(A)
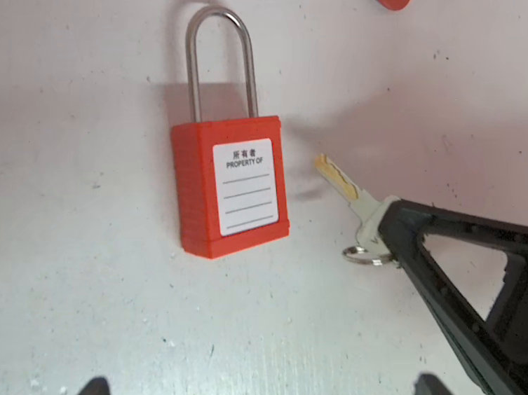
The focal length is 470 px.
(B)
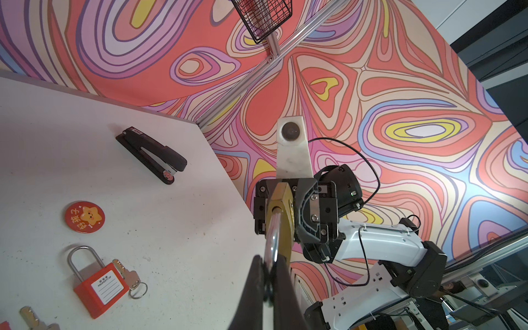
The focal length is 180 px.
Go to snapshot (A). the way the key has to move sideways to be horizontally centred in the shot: left.
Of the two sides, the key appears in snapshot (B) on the left.
